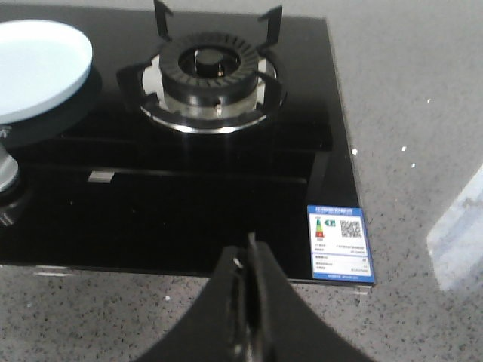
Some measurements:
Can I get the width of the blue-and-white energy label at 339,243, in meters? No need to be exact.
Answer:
0.05 meters
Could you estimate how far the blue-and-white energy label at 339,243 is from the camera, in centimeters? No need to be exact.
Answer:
30 centimeters
